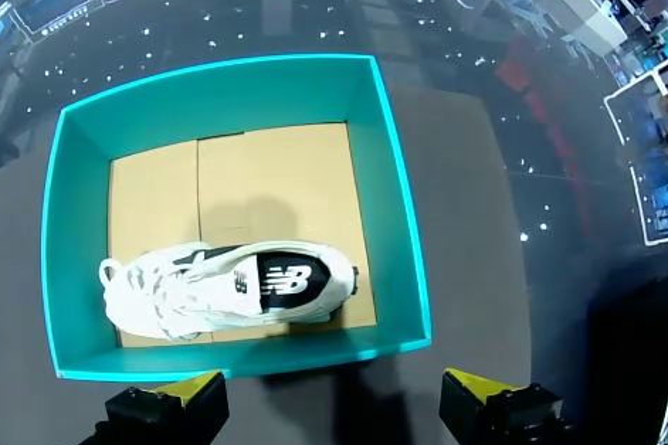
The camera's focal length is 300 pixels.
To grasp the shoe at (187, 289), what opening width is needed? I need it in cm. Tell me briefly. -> Somewhere near 7.5 centimeters.
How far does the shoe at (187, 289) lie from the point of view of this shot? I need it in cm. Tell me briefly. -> Estimated at 26.5 centimeters.
